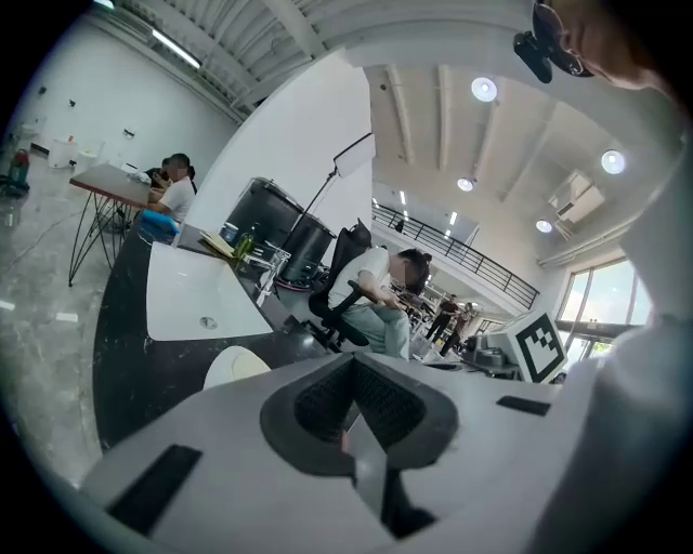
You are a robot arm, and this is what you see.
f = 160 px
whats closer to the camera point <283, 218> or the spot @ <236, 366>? The spot @ <236, 366>
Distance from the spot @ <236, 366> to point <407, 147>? 7.500 m
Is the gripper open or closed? It appears nearly closed.
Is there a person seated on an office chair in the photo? Yes.
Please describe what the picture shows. The picture is a fisheye view past a gripper into a bright, white-walled room with a sink set in a dark counter, several people seated or standing, and a railing along an upper level.
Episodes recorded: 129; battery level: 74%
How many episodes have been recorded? A total of 129 episodes have been recorded.
